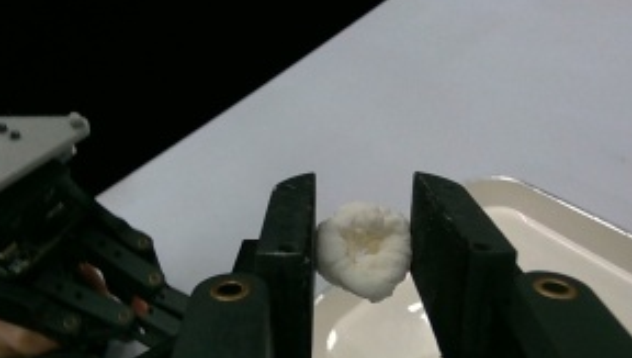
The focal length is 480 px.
What depth would a depth sensor at the camera report for the surface at x=529, y=244?
It's roughly 244 millimetres from the lens.
How far would I have to move to get from the surface at x=246, y=321 to the surface at x=205, y=181 in a straight line?
Estimated: 400 millimetres.
How much farther than the surface at x=246, y=321 is the surface at x=123, y=301 from the camera?
Just about 182 millimetres.
How far away does the surface at x=55, y=330 sit from the point where this was shot?
It's about 202 millimetres away.
Quick one: depth of the surface at x=82, y=277?
Roughly 236 millimetres.
I want to know how far the surface at x=205, y=181 is from the camera.
Looks like 450 millimetres.
